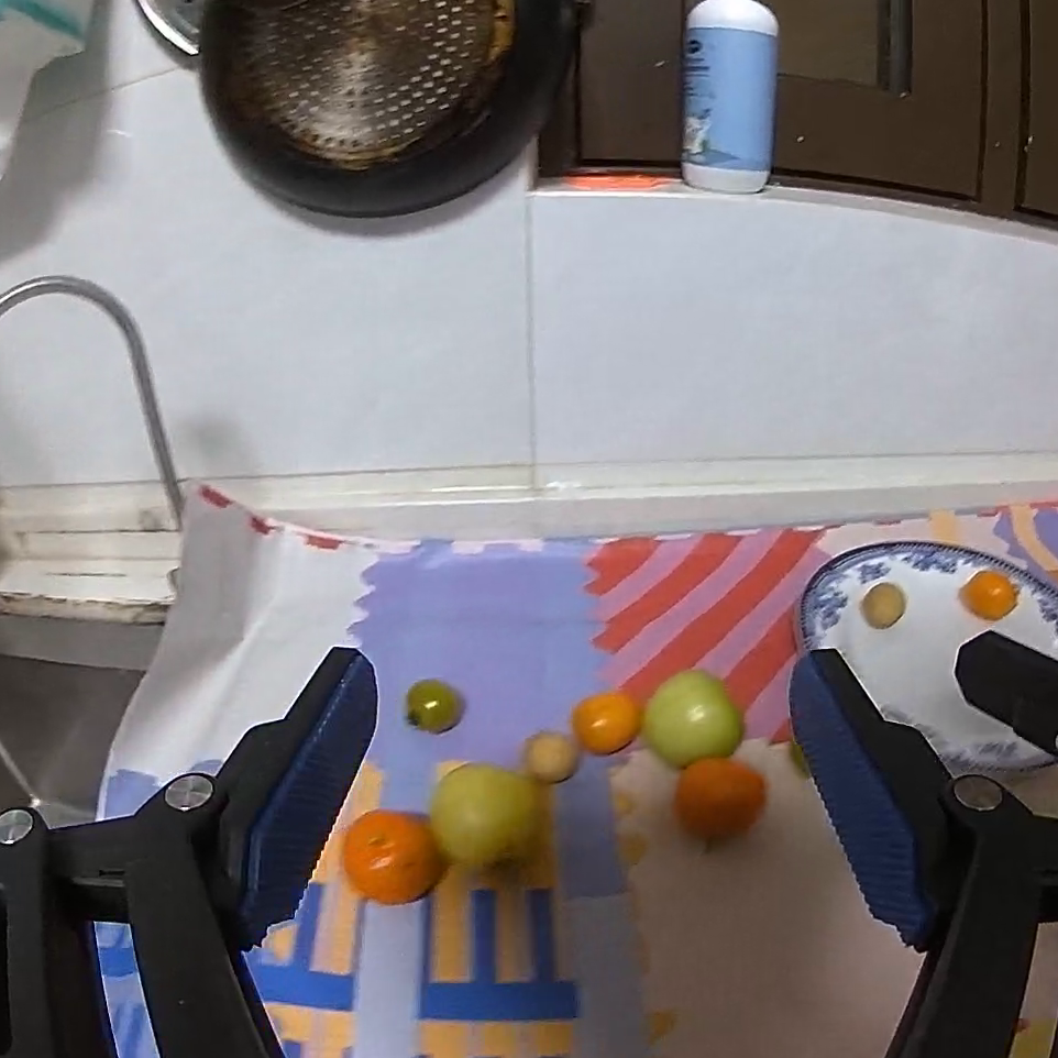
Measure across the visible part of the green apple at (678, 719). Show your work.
Real size: about 4.5 cm
Endpoints: (642, 729), (736, 706)
Apparent size = sqrt((736 - 642)^2 + (729 - 706)^2) = 97 px
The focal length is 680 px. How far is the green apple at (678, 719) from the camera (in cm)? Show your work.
Depth = focal length * real size / apparent size = 680 * 4.5 / 97 = 31.5 cm
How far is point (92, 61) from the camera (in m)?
0.297
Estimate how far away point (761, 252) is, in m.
0.409
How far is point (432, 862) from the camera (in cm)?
24.0
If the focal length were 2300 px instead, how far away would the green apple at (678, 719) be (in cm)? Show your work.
Depth = focal length * real size / apparent size = 2300 * 4.5 / 97 = 106.7 cm
